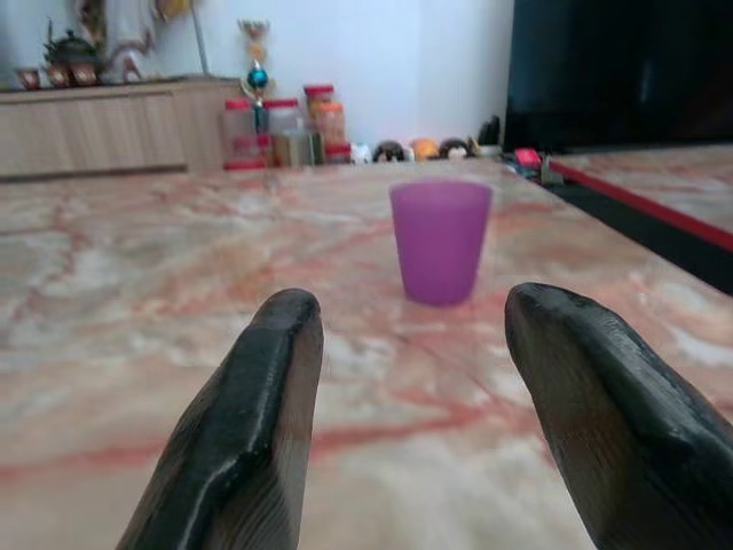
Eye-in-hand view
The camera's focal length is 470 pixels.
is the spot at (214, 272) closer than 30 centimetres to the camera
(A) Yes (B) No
(B) No
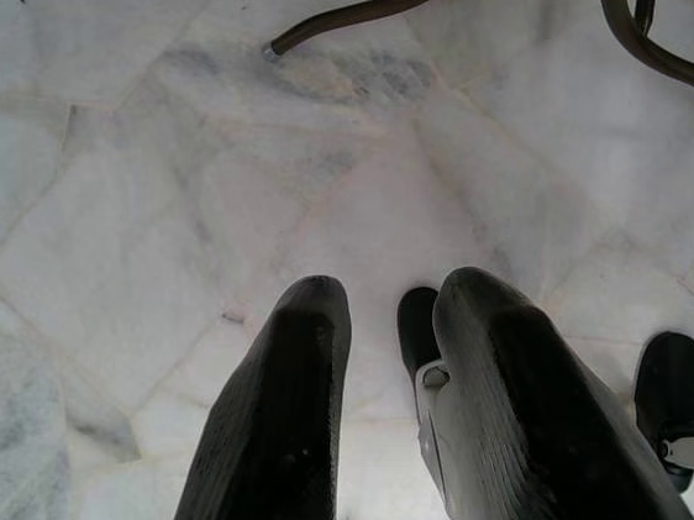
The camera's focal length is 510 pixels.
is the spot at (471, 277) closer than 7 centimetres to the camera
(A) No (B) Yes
(A) No
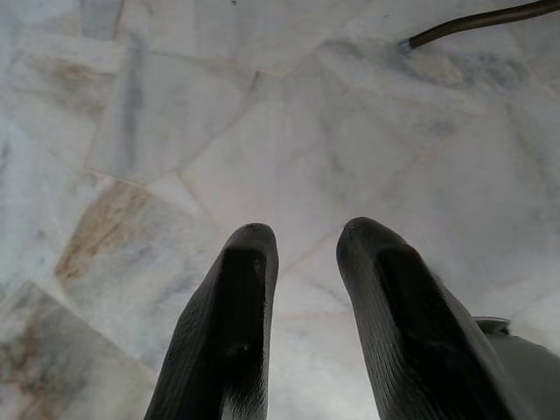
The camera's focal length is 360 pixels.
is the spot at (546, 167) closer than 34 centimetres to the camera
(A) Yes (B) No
(B) No
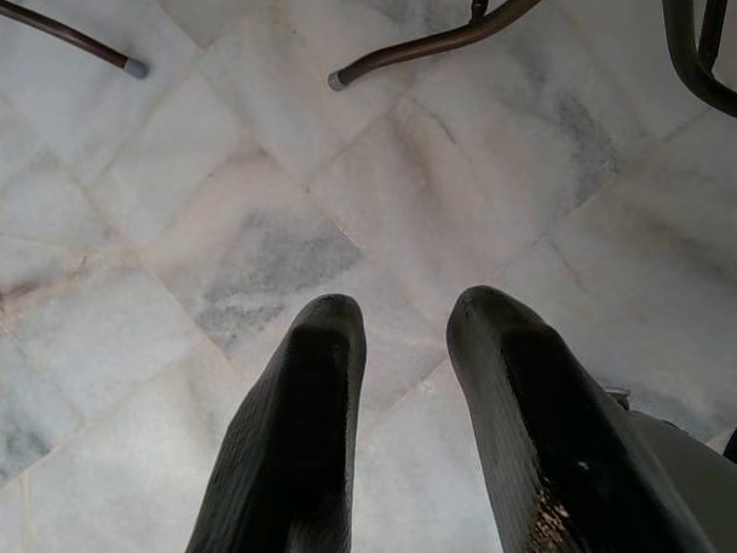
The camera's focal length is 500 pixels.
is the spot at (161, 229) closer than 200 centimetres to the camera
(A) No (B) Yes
(B) Yes
